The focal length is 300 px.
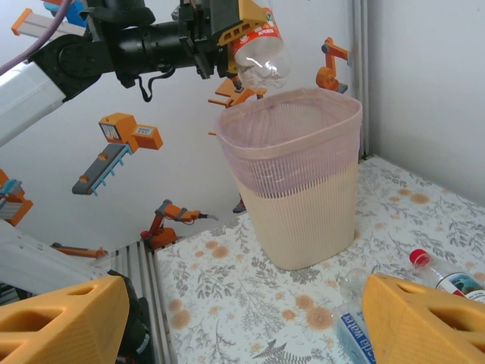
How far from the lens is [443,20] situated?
636 mm

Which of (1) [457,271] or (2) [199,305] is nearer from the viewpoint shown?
(1) [457,271]

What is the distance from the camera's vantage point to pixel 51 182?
0.685m

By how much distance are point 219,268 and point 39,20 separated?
61.5 cm

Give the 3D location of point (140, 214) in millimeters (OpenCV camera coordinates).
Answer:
(-277, 89, 804)

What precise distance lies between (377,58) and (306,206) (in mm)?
584

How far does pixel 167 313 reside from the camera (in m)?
0.608

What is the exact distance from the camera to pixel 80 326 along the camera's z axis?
0.069 meters

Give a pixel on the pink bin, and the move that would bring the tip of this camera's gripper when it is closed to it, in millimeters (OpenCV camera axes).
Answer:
(292, 175), offset (76, -43, 377)

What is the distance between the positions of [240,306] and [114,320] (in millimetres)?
536

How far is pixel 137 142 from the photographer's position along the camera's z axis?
2.363 ft

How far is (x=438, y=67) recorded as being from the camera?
2.245 ft

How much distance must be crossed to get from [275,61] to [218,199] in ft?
1.843

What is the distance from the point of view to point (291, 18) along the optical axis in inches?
28.73

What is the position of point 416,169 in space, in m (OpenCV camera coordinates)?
(0.501, -0.034, 0.859)

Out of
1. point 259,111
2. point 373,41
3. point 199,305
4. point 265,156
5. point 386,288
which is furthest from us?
point 373,41

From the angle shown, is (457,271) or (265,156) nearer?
(265,156)

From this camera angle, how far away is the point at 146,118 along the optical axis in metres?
0.705
